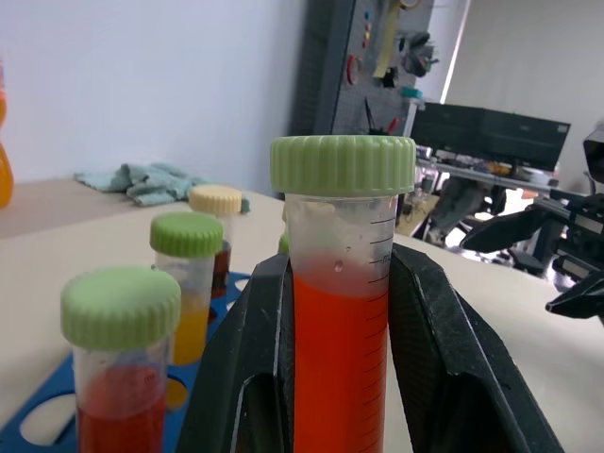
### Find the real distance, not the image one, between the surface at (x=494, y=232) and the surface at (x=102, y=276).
Roughly 268 mm

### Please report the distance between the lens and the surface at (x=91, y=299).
Roughly 107 mm

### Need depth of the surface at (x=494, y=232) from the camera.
Roughly 283 mm

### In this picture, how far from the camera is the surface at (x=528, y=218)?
Roughly 279 mm

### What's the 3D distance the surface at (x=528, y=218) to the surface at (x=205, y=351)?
Roughly 287 mm

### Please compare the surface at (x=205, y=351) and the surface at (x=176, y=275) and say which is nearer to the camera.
The surface at (x=205, y=351)

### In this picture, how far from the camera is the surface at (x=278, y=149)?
Roughly 81 mm

